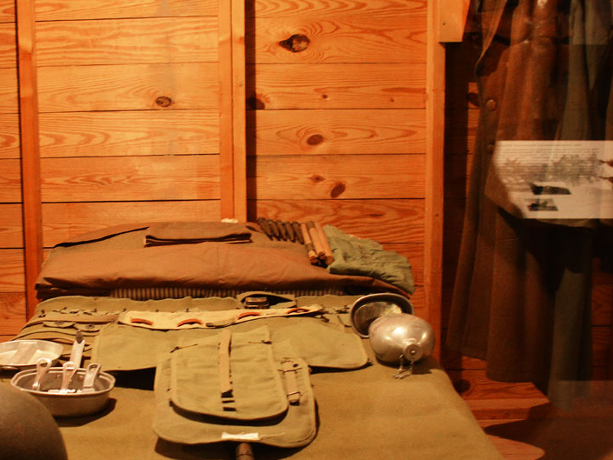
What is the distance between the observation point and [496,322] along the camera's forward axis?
2713 mm

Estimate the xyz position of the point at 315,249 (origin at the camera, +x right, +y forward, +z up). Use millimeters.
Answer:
(22, 2459, -57)

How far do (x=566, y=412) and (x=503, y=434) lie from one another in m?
0.26

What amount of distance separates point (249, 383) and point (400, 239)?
155 cm

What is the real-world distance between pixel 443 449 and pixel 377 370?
0.36 meters

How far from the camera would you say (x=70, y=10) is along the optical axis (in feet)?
9.48

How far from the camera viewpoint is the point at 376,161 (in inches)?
122

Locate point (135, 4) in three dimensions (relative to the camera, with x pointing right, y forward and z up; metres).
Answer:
(-0.61, 2.91, 0.80)

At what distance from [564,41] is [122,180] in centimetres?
152

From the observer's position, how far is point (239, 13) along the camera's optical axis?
291 centimetres

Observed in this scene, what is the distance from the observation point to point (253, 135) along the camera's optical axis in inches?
119

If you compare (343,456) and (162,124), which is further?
(162,124)

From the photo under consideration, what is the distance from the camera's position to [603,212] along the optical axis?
249cm

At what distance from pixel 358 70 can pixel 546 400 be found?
1413mm

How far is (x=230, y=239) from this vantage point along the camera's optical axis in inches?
99.0

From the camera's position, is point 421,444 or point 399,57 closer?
point 421,444

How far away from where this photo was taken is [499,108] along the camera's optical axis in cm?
277

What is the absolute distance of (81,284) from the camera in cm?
228

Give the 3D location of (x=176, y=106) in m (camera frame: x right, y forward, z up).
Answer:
(-0.47, 2.95, 0.44)

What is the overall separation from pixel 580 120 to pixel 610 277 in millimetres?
969

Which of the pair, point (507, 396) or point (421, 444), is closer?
point (421, 444)
